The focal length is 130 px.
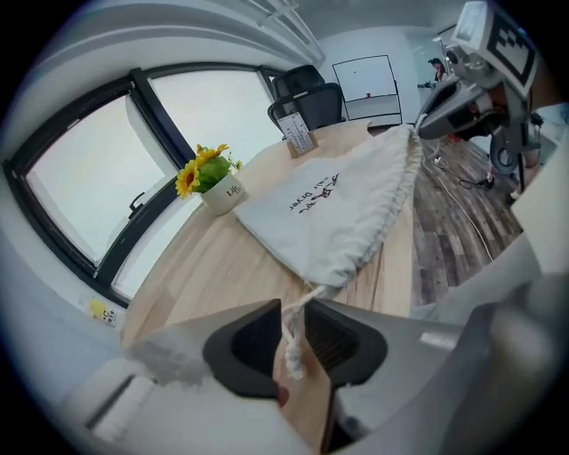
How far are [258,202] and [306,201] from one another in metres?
0.111

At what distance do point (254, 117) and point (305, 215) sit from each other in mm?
1694

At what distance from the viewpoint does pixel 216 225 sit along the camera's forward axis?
0.335 m

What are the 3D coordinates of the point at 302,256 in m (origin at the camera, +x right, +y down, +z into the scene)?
(0.016, 0.028, 0.152)

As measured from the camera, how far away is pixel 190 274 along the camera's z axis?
0.775 feet

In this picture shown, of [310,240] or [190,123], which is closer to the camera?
[310,240]

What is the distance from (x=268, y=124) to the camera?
56.89 inches

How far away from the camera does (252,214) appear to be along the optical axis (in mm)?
253

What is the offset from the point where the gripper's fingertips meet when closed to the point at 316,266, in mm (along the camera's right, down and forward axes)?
(22, -16, 31)

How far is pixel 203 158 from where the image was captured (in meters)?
0.311

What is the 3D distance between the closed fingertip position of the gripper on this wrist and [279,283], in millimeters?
45

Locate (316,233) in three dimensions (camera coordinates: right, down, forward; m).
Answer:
(0.034, 0.002, 0.165)

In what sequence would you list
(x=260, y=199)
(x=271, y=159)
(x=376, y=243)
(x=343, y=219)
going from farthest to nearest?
(x=271, y=159), (x=260, y=199), (x=343, y=219), (x=376, y=243)

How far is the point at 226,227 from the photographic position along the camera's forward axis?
0.973 feet

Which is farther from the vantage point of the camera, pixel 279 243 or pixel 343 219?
pixel 279 243

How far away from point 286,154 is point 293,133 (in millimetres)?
138

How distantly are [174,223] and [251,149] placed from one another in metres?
1.007

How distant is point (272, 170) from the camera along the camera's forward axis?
0.456 metres

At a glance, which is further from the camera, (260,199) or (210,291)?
(260,199)

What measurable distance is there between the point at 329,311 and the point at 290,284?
0.071 m

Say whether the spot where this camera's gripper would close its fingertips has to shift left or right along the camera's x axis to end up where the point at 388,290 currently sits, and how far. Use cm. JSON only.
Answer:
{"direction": "right", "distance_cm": 8.3}

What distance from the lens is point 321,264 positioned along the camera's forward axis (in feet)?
0.463

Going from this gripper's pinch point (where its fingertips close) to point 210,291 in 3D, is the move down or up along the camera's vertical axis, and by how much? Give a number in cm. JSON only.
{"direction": "down", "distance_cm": 4.1}

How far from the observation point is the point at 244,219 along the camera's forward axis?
254 mm

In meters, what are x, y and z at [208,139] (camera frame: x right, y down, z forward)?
(-0.625, -0.723, 0.833)

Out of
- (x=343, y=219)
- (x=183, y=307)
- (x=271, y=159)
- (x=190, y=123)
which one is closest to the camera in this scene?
(x=343, y=219)

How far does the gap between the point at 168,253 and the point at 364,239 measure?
22.03 inches
